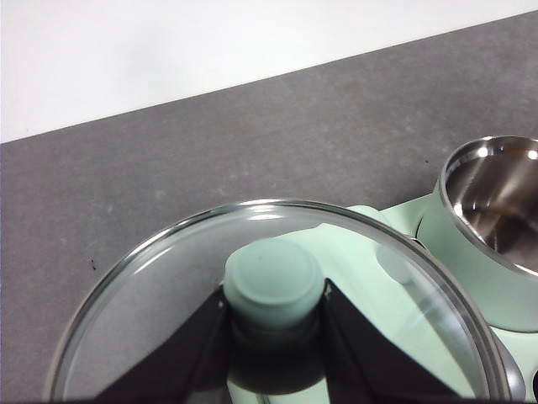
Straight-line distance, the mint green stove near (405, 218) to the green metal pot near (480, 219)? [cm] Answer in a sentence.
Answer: My estimate is 7.5 cm.
